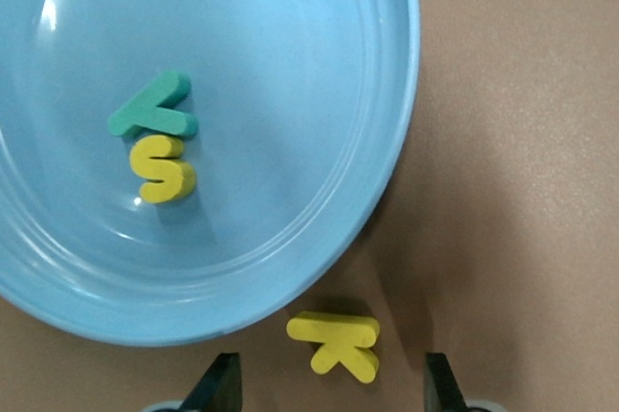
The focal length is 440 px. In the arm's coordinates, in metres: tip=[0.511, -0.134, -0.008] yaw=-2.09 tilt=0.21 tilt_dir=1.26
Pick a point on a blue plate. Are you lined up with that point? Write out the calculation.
Blue plate: at (289, 27)
Spot straight below the gripper: (331, 372)
Gap right in the image ≈ -0.012 m
Gap up in the image ≈ 0.127 m
Image right, in the arm's axes = (cos(yaw), sin(yaw)) = (cos(-2.09), sin(-2.09)) = (-0.496, -0.868)
Image up, in the arm's axes = (-sin(yaw), cos(yaw)) = (0.868, -0.496)
Move = gap right * image right + gap up * image up = -0.012 * (-0.496, -0.868) + 0.127 * (0.868, -0.496) = (0.116, -0.053) m
New position = tip + move = (0.511, -0.134) + (0.116, -0.053) = (0.627, -0.187) m
Length of the move = sqrt(0.116^2 + (-0.053)^2) = 0.128 m
Lined up (within 0.02 m)? 0.128 >= 0.02, so no
